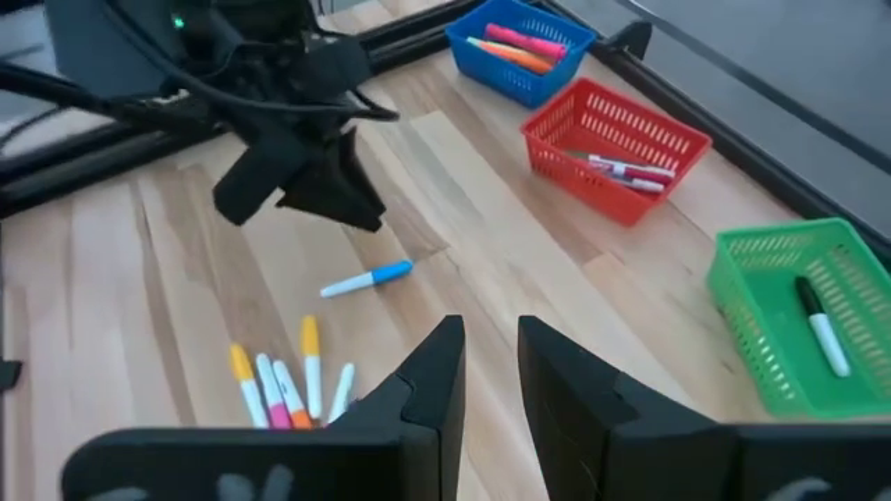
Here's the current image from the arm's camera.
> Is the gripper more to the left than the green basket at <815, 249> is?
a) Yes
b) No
a) Yes
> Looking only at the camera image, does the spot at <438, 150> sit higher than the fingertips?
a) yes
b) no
a) yes
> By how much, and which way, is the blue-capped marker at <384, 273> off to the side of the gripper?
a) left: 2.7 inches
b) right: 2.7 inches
a) left: 2.7 inches
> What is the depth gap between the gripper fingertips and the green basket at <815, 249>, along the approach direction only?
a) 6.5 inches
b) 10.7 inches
b) 10.7 inches
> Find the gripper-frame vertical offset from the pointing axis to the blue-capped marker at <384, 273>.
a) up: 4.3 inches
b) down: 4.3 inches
b) down: 4.3 inches
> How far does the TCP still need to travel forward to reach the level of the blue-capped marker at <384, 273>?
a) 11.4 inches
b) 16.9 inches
a) 11.4 inches
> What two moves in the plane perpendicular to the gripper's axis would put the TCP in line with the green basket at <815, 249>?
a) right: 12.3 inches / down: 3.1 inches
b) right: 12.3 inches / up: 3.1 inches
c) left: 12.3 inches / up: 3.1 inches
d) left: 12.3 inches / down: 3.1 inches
a) right: 12.3 inches / down: 3.1 inches
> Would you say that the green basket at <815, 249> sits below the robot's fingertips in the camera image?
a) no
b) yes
a) no
